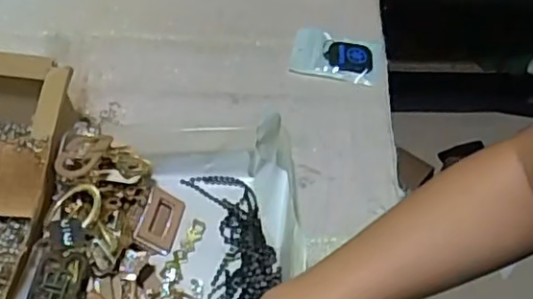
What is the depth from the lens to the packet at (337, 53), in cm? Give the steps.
Opposite edges: (292, 49), (385, 65)
Real size parallel to the image plane ≈ 10.7 cm
Apparent size = √((385 − 292)² + (65 − 49)²) = 94 px
Focal length ≈ 620 px
Distance = focal length × real size / apparent size = 620 × 10.7 / 94 = 70.6 cm
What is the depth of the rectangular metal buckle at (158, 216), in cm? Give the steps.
Opposite edges: (171, 194), (148, 251)
Real size parallel to the image plane ≈ 5.6 cm
Apparent size = √((171 − 148)² + (251 − 194)²) = 61 px
Distance = focal length × real size / apparent size = 620 × 5.6 / 61 = 56.9 cm
